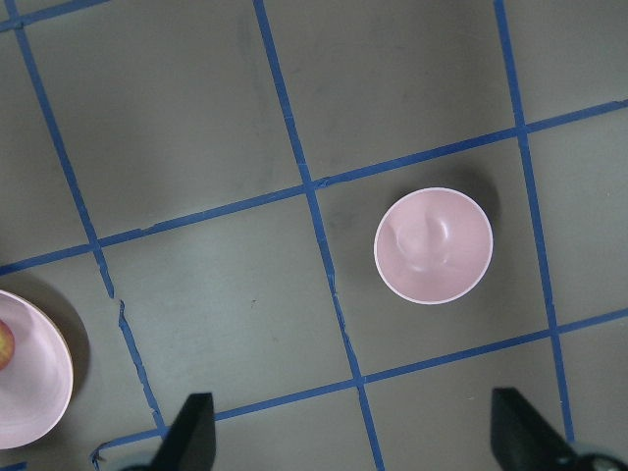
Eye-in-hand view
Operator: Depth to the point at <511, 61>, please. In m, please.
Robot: 0.476 meters, roughly.
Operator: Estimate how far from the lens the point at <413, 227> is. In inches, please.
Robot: 19.9 inches, roughly.
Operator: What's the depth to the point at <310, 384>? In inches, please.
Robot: 21.4 inches, roughly.
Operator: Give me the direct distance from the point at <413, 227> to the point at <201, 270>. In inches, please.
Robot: The distance is about 9.5 inches.
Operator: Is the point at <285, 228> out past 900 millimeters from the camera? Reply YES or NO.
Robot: NO
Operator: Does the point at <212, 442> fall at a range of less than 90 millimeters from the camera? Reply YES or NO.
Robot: NO
